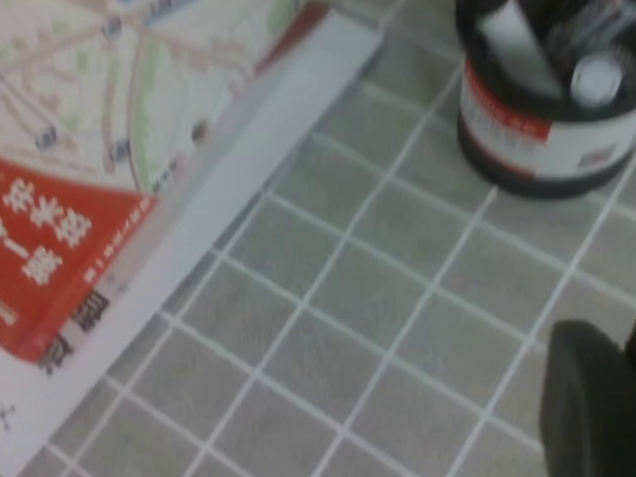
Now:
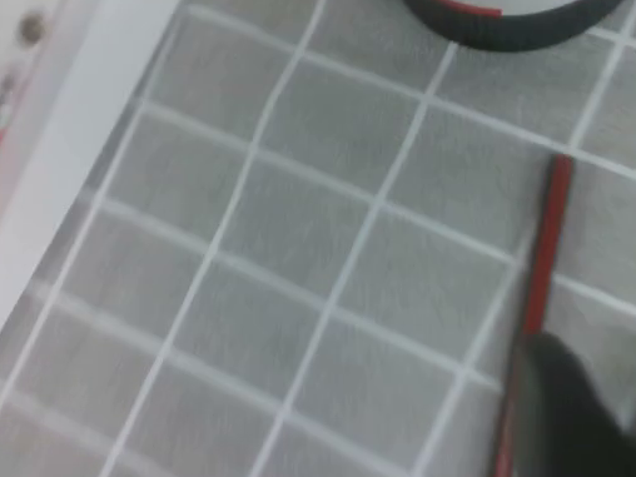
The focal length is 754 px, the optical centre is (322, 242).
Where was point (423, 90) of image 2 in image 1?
[472, 214]
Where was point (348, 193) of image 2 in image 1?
[411, 277]
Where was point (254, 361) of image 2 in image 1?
[326, 388]
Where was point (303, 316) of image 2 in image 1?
[367, 359]
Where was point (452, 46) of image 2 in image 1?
[494, 189]
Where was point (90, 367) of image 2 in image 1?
[198, 377]
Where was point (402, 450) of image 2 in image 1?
[430, 466]
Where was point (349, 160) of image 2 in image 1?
[415, 254]
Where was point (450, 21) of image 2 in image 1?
[498, 172]
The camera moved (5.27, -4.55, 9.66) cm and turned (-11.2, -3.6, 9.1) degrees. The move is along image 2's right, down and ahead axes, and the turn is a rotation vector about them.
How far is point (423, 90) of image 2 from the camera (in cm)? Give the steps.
Same point in image 1: (472, 214)
Lens distortion: small
Without the rotation = (472, 214) rotated by (11.2, 3.6, -9.1) degrees = (509, 34)
Parallax in x = 509 - 423 = 86 px
Pixels from centre = 509 - 322 = 187 px
Depth = (focal length * move right - pixels from centre * move ahead) / parallax = (754 * 5.27 - 187 * 9.66) / 86 = (3973.58 - 1806.42) / 86 = 2167.16 / 86 = 25.2 cm
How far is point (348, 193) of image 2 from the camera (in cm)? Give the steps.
Same point in image 1: (411, 277)
Lens distortion: small
Without the rotation = (411, 277) rotated by (11.2, 3.6, -9.1) degrees = (453, 110)
Parallax in x = 453 - 348 = 105 px
Pixels from centre = 453 - 322 = 131 px
Depth = (focal length * move right - pixels from centre * move ahead) / parallax = (754 * 5.27 - 131 * 9.66) / 105 = (3973.58 - 1265.46) / 105 = 2708.12 / 105 = 25.8 cm
